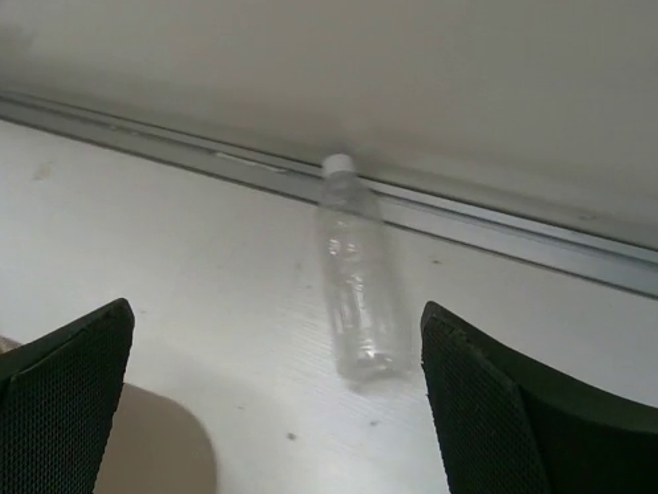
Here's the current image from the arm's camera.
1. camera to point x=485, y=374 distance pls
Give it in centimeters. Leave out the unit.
10
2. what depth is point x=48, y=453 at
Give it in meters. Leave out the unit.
0.10
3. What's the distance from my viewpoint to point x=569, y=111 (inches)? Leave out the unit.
14
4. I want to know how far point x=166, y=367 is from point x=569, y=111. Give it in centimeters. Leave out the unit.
42
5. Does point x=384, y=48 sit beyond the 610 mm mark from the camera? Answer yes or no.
No.
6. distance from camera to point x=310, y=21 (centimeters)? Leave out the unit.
36
